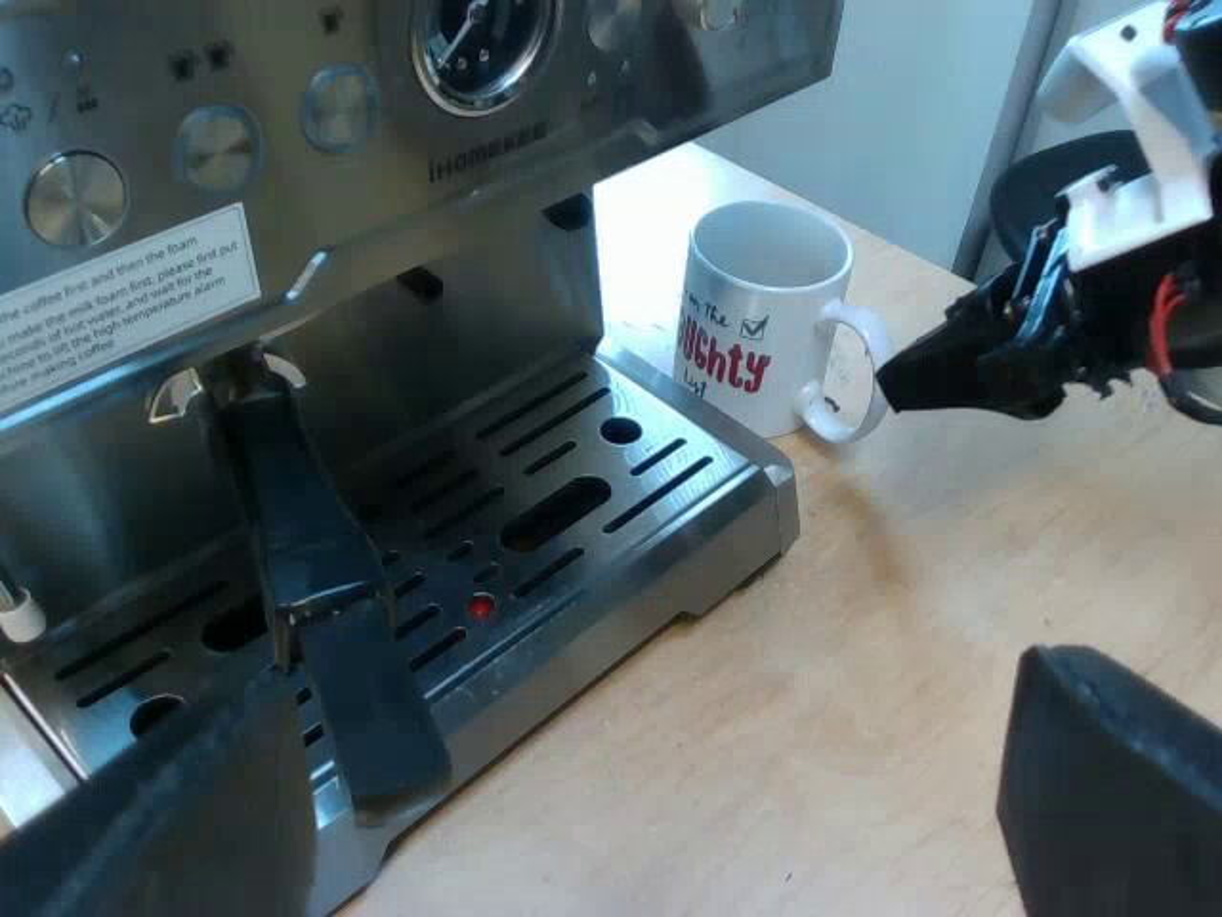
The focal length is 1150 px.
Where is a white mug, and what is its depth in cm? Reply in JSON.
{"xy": [764, 316], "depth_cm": 54.3}
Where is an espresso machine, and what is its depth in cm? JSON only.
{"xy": [382, 115], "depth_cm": 26.2}
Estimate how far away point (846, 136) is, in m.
1.413
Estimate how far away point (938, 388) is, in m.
0.483
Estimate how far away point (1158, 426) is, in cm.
63.0
